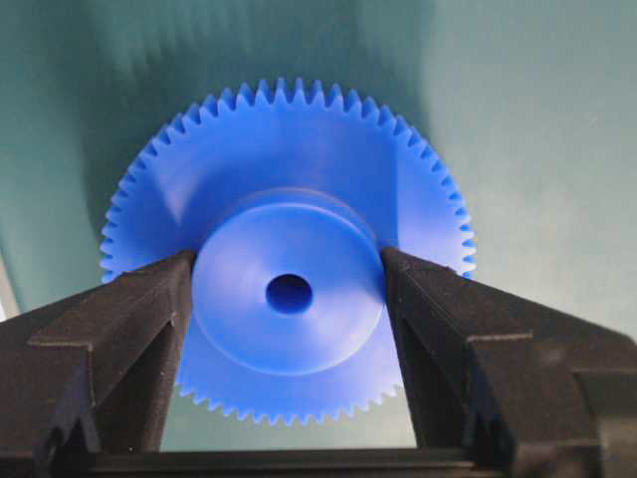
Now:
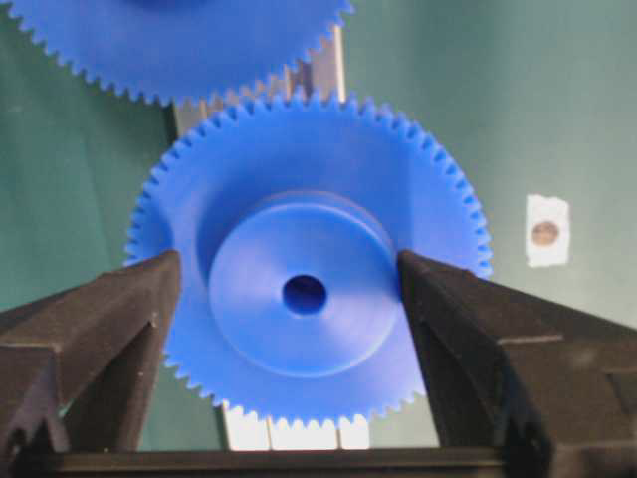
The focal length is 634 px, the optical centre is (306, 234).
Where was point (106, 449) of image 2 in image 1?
on the gripper
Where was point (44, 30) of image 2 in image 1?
out of view
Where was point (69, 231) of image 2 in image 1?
out of view
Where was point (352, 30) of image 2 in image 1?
out of view
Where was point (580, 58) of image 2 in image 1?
out of view
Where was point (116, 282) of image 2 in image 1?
on the gripper
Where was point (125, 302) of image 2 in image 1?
on the gripper
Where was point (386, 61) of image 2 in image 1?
out of view
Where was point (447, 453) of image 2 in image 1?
on the gripper
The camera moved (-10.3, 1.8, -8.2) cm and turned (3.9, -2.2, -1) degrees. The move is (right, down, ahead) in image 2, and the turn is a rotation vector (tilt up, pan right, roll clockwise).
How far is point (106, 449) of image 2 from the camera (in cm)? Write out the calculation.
In image 1: it moves with the camera, so can't triangulate
Estimated depth ≈ 12.3 cm
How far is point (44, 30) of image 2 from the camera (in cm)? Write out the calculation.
In image 1: out of view, so can't triangulate
Estimated depth ≈ 19.6 cm
